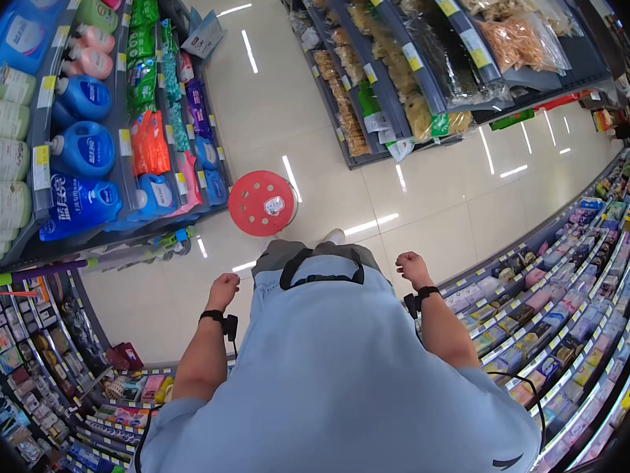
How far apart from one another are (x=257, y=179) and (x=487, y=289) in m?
1.699

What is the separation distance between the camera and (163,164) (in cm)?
71.1

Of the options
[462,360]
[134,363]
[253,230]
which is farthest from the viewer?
[134,363]

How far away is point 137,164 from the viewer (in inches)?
24.96

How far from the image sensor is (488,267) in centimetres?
158.0

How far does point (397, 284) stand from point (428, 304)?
1.185 meters

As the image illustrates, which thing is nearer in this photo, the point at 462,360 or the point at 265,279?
the point at 462,360

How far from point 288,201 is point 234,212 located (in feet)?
0.855

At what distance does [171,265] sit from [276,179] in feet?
4.319

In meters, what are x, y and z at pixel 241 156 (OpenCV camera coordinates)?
(-0.533, -0.580, 1.646)

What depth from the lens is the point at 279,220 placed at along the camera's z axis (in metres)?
1.153

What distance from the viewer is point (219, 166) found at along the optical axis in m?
1.306

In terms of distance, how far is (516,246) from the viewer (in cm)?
159.8

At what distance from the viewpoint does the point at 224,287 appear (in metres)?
0.633

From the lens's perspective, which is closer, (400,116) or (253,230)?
(400,116)

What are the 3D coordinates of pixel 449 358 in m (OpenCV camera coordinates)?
(0.263, 0.238, 0.378)

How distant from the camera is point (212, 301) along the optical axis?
59.8 centimetres

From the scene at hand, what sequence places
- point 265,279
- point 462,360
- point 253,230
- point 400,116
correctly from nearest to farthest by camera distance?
point 462,360 → point 265,279 → point 400,116 → point 253,230

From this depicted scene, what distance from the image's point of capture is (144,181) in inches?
24.14

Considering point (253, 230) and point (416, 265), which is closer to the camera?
point (416, 265)

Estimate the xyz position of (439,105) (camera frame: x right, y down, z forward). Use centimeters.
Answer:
(33.1, -34.1, 51.4)

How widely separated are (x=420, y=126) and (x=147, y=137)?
37.88 inches

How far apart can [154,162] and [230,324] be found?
1.949 ft
